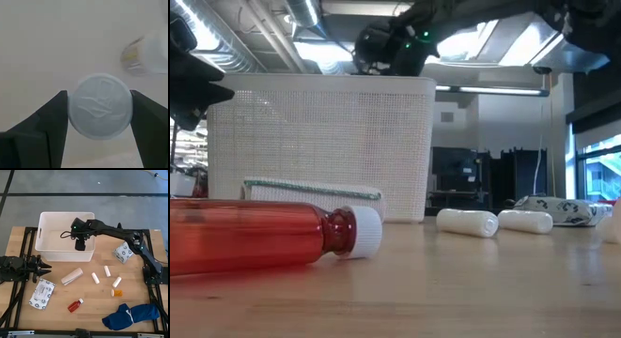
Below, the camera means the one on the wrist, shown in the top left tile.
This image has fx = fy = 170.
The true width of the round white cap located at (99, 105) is 35 millimetres.
